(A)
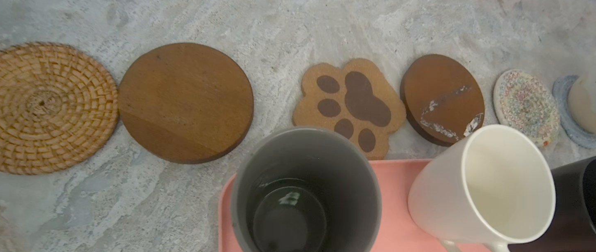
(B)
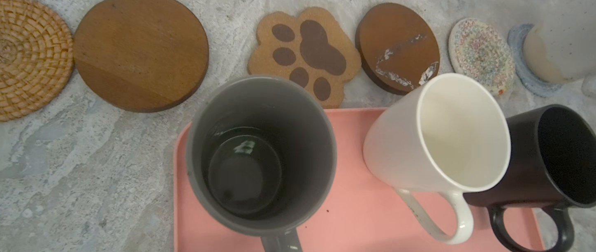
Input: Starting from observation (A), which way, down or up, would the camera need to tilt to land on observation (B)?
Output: Down.
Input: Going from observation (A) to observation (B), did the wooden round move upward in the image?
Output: Yes.
